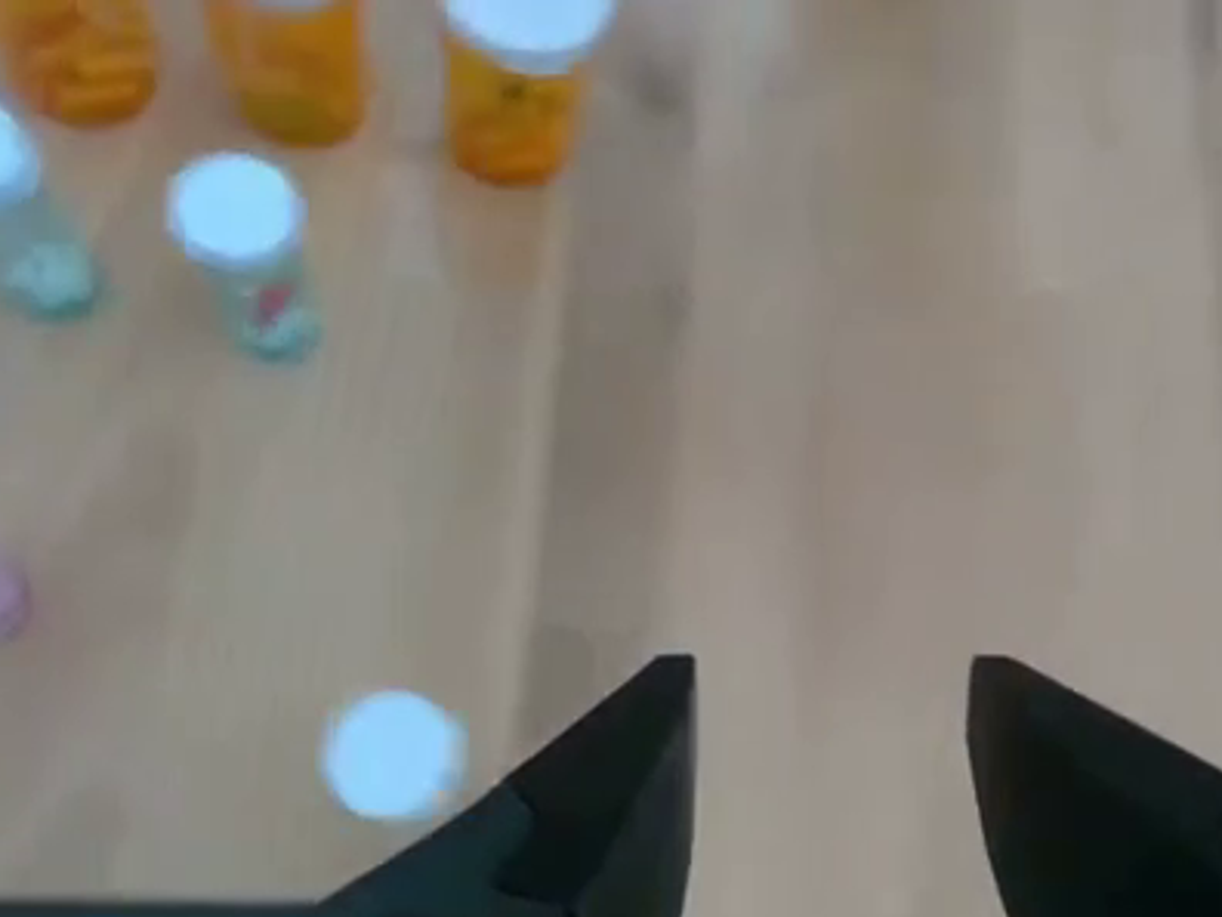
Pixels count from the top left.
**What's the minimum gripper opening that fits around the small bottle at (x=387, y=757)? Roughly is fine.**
0.03 m

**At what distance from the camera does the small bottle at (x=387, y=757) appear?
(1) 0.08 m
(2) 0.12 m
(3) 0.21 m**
(3)

